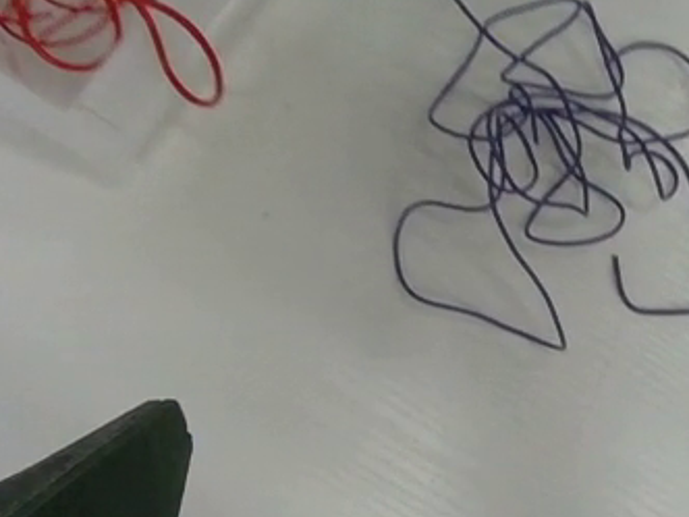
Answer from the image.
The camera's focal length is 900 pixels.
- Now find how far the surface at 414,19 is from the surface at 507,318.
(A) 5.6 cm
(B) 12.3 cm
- (B) 12.3 cm
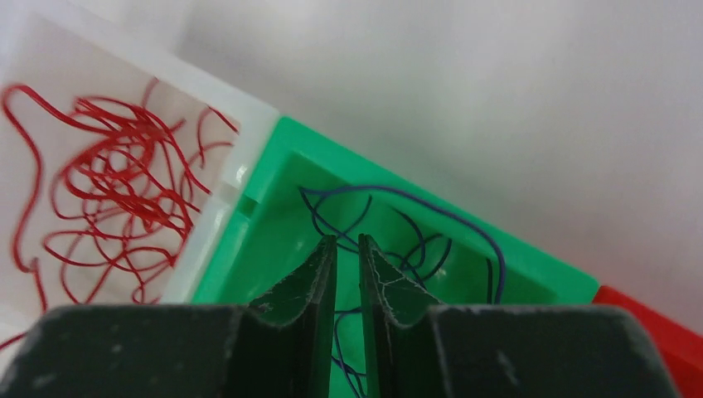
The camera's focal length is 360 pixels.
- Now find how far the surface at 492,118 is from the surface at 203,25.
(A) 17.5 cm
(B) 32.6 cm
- (A) 17.5 cm
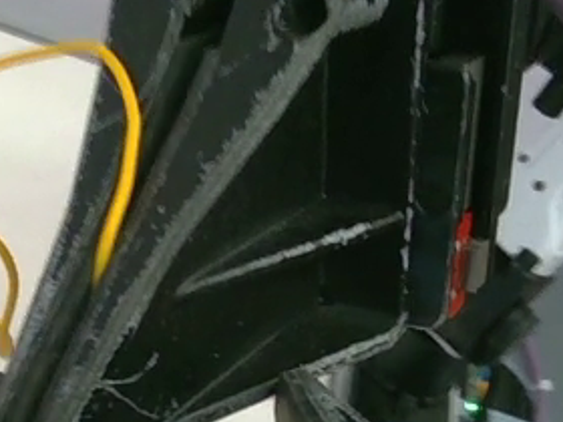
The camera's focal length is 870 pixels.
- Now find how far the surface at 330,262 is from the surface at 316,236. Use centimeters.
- 0.9 cm
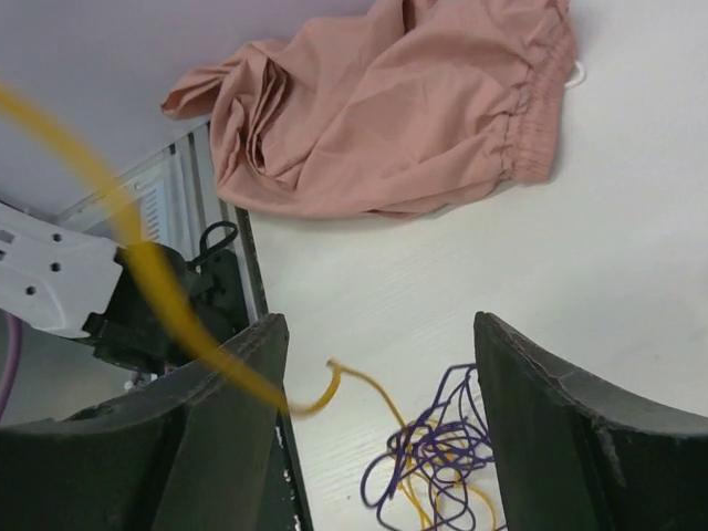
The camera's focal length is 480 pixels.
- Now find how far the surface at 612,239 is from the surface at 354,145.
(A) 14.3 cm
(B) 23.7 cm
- (B) 23.7 cm
